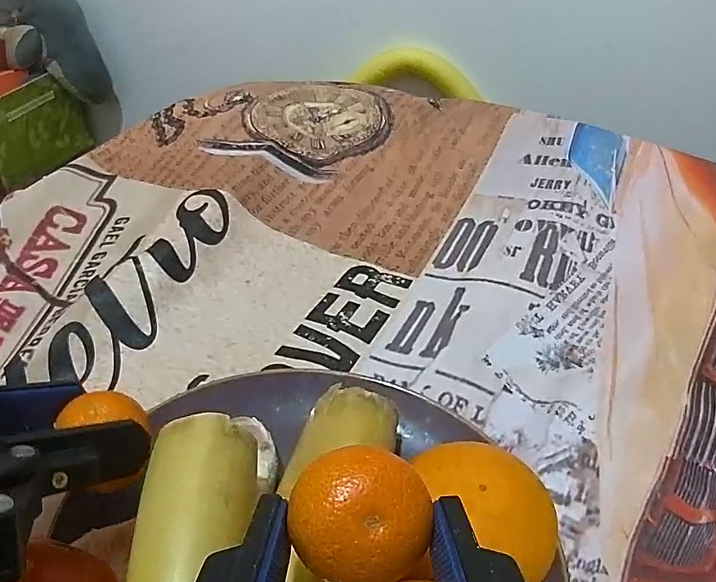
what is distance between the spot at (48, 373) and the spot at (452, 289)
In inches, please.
about 9.3 inches
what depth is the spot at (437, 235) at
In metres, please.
about 0.338 metres
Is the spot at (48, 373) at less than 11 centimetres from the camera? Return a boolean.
false
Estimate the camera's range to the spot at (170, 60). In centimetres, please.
about 123.5 centimetres
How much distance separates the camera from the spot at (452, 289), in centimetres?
about 29.5 centimetres
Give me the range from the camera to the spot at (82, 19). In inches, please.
about 44.9 inches
